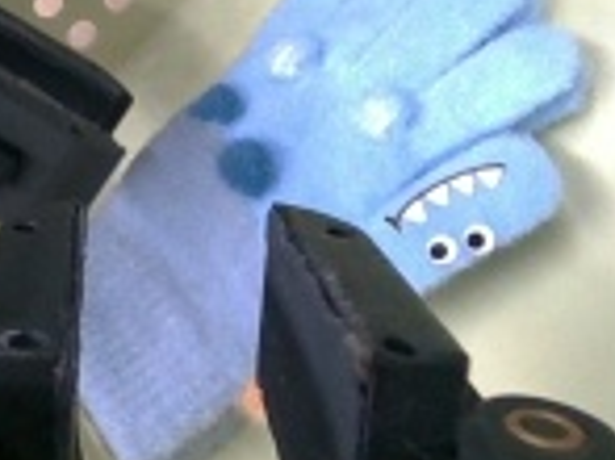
The z-distance from the camera to the surface at (499,244) is 19.1 centimeters.
A string stretched from the surface at (165,177) to the glove at pixel (366,127) would measure 4.7 centimeters.
The glove at pixel (366,127) is at a depth of 20.5 centimeters.
In camera coordinates, the surface at (541,232) has a depth of 20.5 centimeters.
The camera sees the surface at (31,52) at a depth of 19.1 centimeters.
The range from the camera to the surface at (165,177) is 21.5 centimeters.
